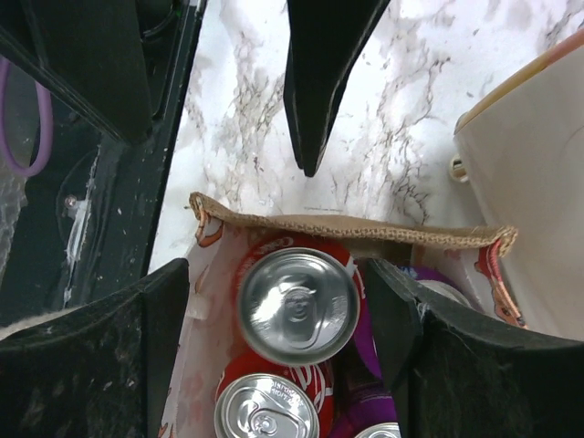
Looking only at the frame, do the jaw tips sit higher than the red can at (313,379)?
Yes.
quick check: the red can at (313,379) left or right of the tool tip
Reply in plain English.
Looks like right.
